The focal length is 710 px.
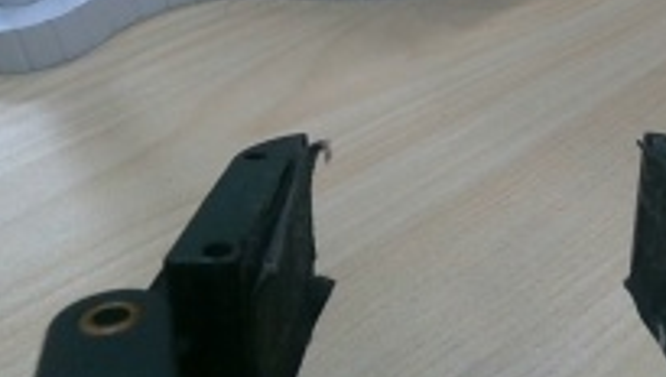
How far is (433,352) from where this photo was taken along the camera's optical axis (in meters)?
0.142

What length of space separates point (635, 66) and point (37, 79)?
182 millimetres

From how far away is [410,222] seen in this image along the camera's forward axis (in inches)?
6.57

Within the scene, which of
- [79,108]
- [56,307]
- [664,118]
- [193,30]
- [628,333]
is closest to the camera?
[628,333]

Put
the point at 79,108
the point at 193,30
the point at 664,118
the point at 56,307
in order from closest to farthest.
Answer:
the point at 56,307, the point at 664,118, the point at 79,108, the point at 193,30

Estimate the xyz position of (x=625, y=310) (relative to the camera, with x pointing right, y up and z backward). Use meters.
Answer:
(0.061, -0.026, -0.143)

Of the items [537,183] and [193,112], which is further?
[193,112]

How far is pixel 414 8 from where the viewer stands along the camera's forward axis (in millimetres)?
235

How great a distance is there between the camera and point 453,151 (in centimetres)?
18.3

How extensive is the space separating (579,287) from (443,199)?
39mm

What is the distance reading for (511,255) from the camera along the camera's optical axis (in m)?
0.157

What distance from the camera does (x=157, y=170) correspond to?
18.8 cm

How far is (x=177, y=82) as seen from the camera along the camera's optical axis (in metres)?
0.215

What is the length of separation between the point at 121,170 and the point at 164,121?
21 millimetres

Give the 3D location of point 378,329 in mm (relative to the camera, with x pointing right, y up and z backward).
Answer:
(10, -29, -147)

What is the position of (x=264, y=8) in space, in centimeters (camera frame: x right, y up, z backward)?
(-2.3, 6.2, -24.2)

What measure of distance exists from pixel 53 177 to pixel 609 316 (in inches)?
5.53

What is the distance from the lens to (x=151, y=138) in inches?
7.80

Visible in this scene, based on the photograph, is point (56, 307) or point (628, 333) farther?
point (56, 307)

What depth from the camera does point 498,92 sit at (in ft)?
0.652

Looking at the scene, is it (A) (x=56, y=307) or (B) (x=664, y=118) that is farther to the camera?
(B) (x=664, y=118)

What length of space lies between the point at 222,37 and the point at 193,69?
0.019m

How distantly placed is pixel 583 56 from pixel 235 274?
169 millimetres
